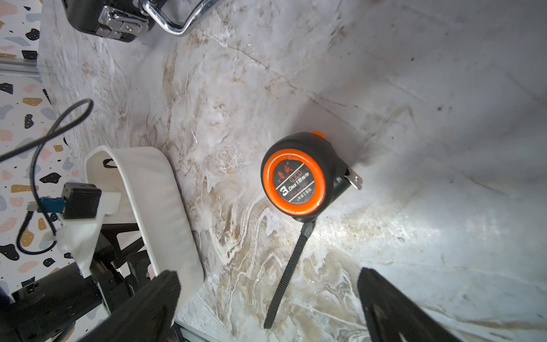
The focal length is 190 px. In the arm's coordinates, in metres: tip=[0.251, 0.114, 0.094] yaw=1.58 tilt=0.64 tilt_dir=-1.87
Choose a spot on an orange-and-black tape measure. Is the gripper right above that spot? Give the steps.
Orange-and-black tape measure: at (296, 180)
Spot straight below the gripper: (327, 212)
Error right in the image: about -0.011 m
Error up in the image: about 0.034 m
Image right, in the arm's axes = (cos(yaw), sin(yaw)) = (cos(1.58), sin(1.58)) = (-0.009, 1.000)
Image up, in the arm's axes = (-sin(yaw), cos(yaw)) = (-1.000, -0.009)
Move = error right * image right + error up * image up = -0.011 * (-0.009, 1.000) + 0.034 * (-1.000, -0.009) = (-0.034, -0.011) m
Target = tip + move = (0.251, 0.114) + (-0.034, -0.011) = (0.217, 0.103) m
Length of the move = sqrt((-0.034)^2 + (-0.011)^2) = 0.036 m
Lined up (within 0.02 m)? 0.036 >= 0.02, so no
